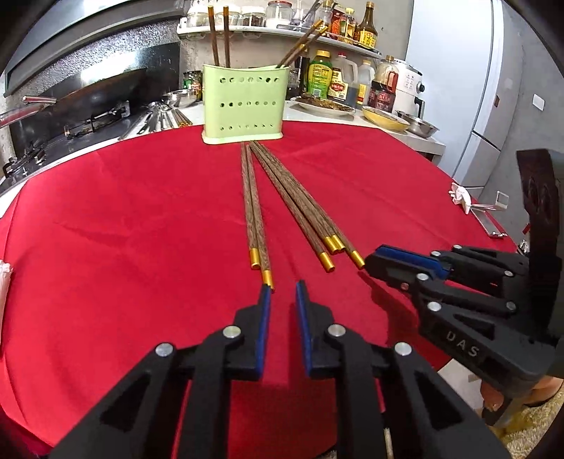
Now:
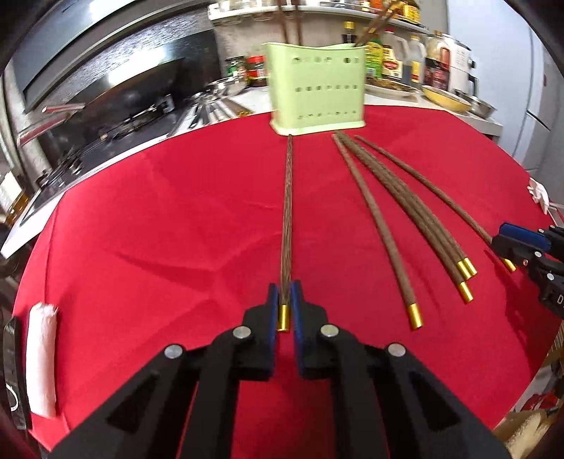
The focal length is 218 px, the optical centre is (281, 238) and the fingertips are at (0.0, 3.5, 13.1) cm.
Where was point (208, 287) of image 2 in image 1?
[123, 247]
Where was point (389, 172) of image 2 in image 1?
[281, 171]
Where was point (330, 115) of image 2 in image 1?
[249, 128]
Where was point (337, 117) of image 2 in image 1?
[256, 129]
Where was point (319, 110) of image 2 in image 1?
[239, 123]
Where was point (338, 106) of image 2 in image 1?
[257, 120]
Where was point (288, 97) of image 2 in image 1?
[213, 112]
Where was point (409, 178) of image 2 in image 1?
[300, 176]
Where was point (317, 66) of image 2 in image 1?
[241, 84]
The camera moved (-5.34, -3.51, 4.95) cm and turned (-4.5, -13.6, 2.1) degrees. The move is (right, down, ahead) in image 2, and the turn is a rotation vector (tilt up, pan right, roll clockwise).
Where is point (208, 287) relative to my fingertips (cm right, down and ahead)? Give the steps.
Match in image 1: (123, 247)
Lens distortion: large, but it mostly cancels out here
Corrected for the turn = (123, 247) rotated by (4.5, 13.6, -2.1) degrees = (192, 234)
Shift in y = 234 - 287 = -53 px
Pixels from centre = 234 - 238 = -4 px
Depth = (focal length × move down - pixels from centre × move ahead) / shift = (218 × (-3.51) - (-4) × 4.95) / (-53) = (-765.18 - (-19.8)) / (-53) = -745.38 / (-53) = 14.1 cm
Right of the camera ≈ -5.0 cm
Down from the camera ≈ 3.4 cm
Offset = (right, down, depth) - fingertips = (-5.0, 3.4, 14.1) - (0.0, 3.5, 13.1) = (-5.0, -0.1, 1.0) cm
Between the fingers? maybe
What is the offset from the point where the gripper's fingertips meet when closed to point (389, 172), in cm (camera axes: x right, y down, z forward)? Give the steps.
Match in image 1: (281, 171)
Lens distortion: too large to triangulate
Depth by eye ≈ 20.1 cm
Right of the camera ≈ 11.4 cm
Down from the camera ≈ -6.8 cm
Offset = (right, down, depth) - fingertips = (11.4, -6.8, 20.1) - (0.0, 3.5, 13.1) = (11.4, -10.3, 7.0) cm
Between the fingers? no
